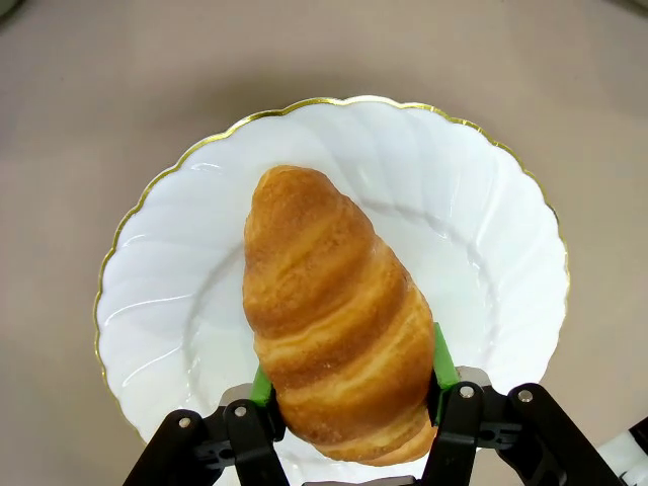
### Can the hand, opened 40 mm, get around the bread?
Nope

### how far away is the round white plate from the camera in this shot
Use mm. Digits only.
140

